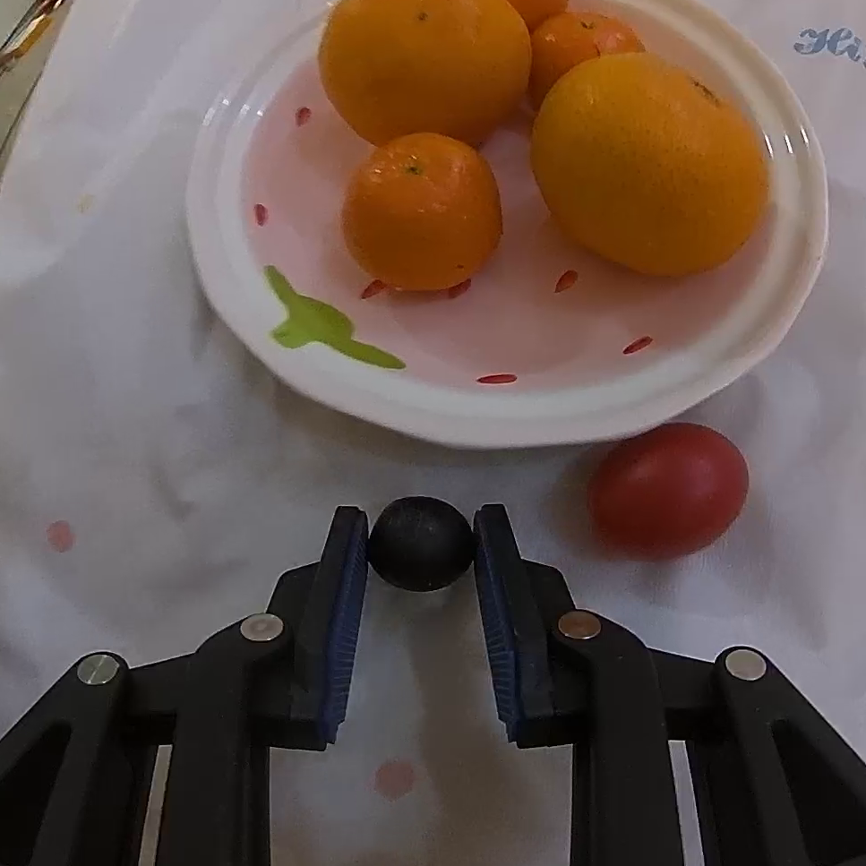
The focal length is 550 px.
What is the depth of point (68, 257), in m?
0.17
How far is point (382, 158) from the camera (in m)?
0.13
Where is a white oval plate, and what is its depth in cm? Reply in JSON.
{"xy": [796, 145], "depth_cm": 12.6}
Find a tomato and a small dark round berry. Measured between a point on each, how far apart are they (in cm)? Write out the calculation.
Tomato: pixel (667, 492), depth: about 10.8 cm
Small dark round berry: pixel (423, 543), depth: about 11.4 cm
Gap in the image plane: about 5.3 cm
Depth gap = 11.4 - 10.8 = 0.6 cm
Straight-line distance = sqrt(gap in the image plane^2 + depth gap^2) = sqrt(5.3^2 + 0.6^2) = 5.3 cm
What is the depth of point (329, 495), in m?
0.14
